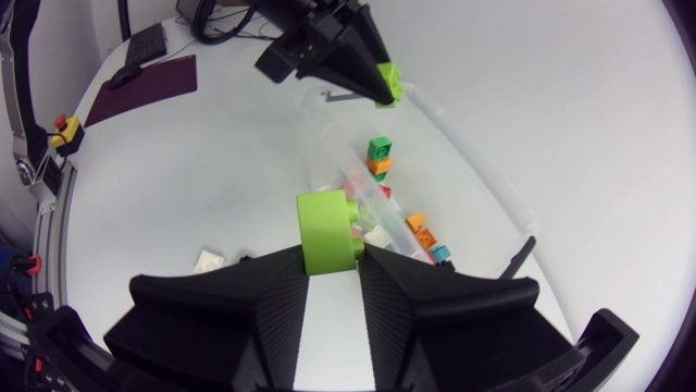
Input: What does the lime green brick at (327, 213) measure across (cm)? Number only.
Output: 2
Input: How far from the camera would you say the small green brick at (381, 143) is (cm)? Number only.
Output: 38
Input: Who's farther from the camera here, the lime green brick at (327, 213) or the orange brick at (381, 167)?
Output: orange brick
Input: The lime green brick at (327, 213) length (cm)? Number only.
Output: 3
